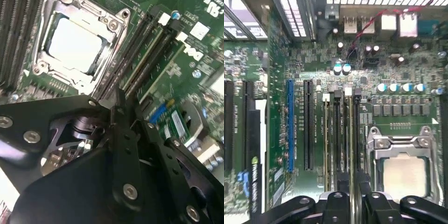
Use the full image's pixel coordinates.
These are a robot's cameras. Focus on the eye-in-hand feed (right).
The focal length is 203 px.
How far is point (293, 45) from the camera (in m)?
0.215
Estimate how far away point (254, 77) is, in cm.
21.0
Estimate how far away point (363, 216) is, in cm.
10.9
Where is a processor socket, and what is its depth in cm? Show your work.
Location: (402, 168)
Opposite edges: (367, 166), (436, 165)
Size in pixels = √((436 - 367)² + (166 - 165)²) = 69 px
True size ≈ 7.2 cm
Distance = focal length · true size / size in pixels = 203 · 7.2 / 69 = 21.2 cm
